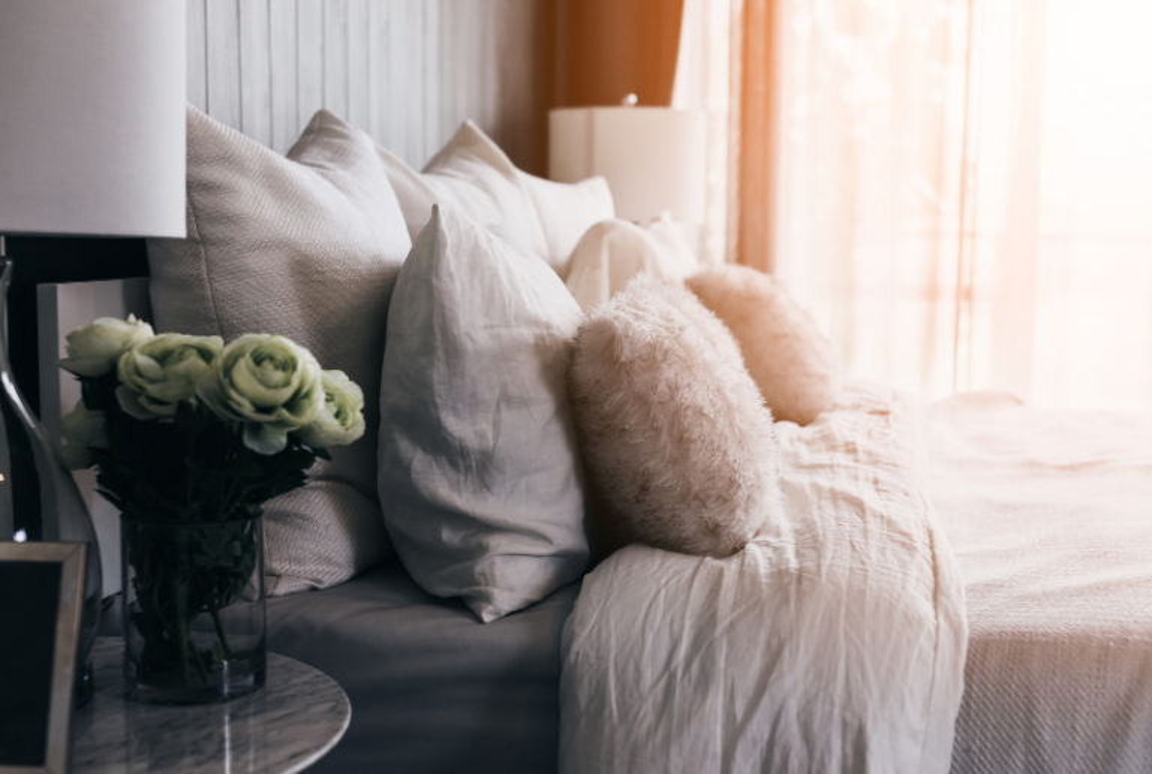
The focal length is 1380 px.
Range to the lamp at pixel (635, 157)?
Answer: 3.66 m
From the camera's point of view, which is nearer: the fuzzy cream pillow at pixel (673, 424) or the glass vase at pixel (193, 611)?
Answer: the glass vase
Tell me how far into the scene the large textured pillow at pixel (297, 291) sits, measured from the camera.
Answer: 1.66 m
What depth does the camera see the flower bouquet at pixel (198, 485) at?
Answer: 1.36 m
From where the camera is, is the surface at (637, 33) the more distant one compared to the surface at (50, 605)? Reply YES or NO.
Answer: YES
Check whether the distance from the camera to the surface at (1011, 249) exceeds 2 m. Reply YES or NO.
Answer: YES
